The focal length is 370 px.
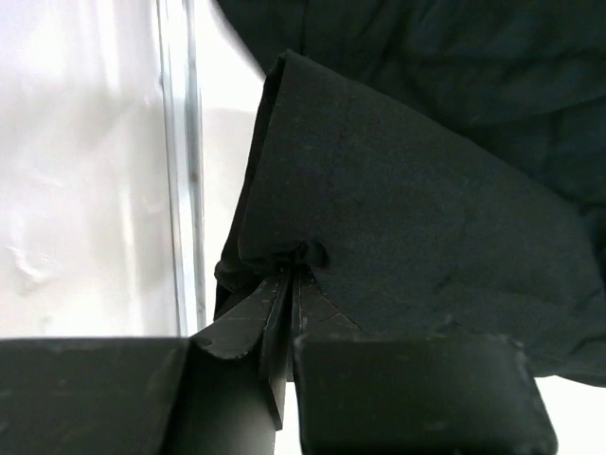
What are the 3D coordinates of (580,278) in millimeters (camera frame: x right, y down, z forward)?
(174, 29, 231)

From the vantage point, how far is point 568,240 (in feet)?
0.735

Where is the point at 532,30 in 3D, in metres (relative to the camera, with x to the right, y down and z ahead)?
(0.119, -0.106, 0.192)

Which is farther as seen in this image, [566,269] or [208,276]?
[208,276]

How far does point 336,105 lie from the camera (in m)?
0.155

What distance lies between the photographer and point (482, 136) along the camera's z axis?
216mm

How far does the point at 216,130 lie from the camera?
10.11 inches

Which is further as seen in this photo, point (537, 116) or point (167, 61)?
point (167, 61)

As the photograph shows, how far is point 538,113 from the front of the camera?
0.677ft

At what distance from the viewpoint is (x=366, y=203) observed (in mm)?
164

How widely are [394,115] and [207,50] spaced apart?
142 mm

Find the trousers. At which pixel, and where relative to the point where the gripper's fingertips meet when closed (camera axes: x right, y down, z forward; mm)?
(407, 218), offset (54, -23, 26)

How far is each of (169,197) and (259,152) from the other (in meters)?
0.185

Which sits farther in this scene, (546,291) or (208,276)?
(208,276)

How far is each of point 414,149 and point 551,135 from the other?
10.0 centimetres

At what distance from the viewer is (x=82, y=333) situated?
9.02 inches

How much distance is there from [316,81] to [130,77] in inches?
6.13

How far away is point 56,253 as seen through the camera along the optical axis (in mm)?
197
